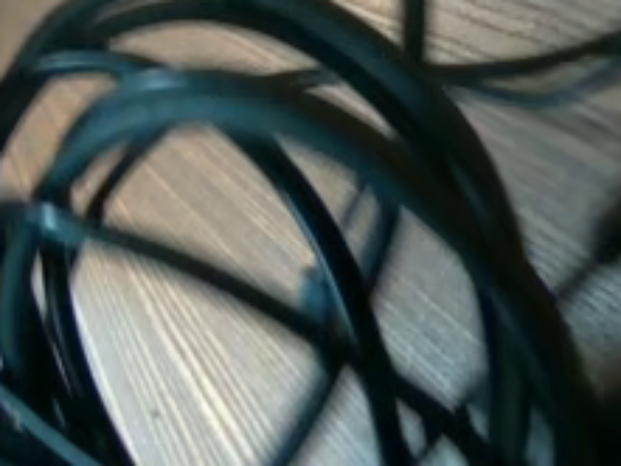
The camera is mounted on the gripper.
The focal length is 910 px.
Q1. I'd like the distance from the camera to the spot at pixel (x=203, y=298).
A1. ~32.4 cm

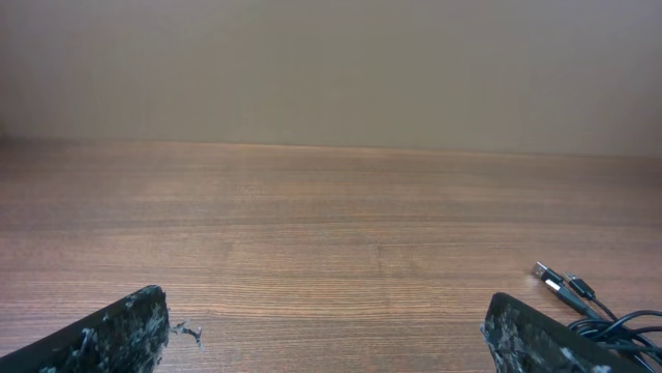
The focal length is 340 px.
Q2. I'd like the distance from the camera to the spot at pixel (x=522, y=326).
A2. ~7.9 cm

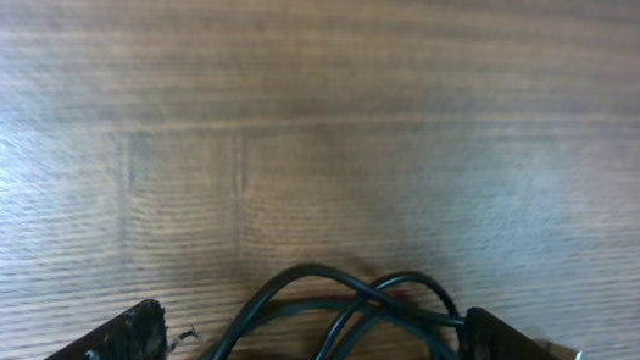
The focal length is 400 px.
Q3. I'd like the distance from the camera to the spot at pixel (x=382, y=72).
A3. ~15.0 cm

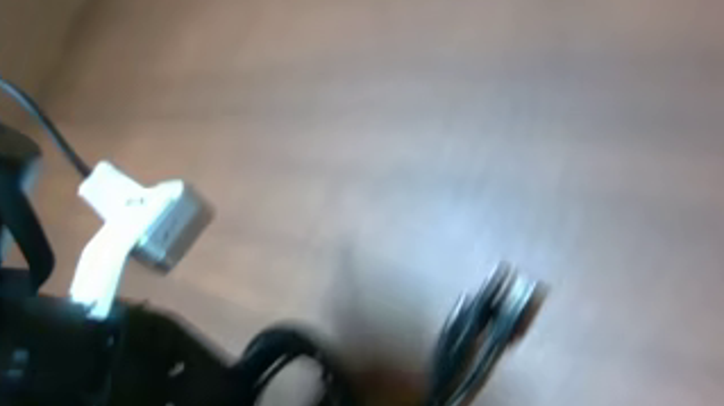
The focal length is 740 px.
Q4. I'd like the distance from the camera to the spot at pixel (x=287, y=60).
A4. ~56.9 cm

